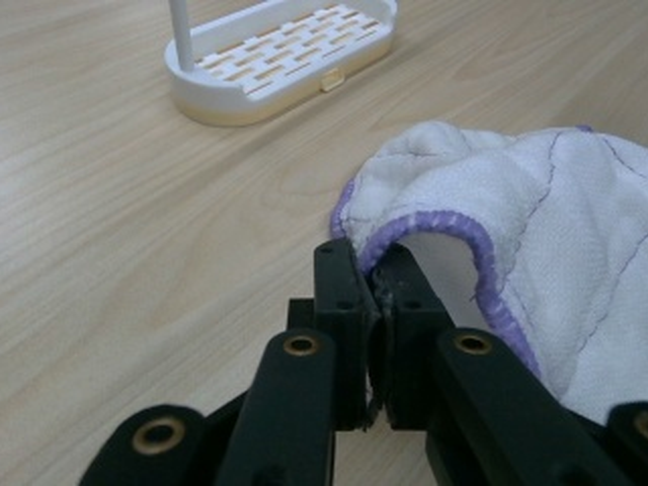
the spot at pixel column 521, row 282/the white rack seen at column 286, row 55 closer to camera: spot at pixel column 521, row 282
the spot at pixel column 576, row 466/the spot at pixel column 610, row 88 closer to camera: spot at pixel column 576, row 466
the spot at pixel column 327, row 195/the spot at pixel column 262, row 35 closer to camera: spot at pixel column 327, row 195
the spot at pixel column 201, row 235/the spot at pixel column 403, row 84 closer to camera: spot at pixel column 201, row 235
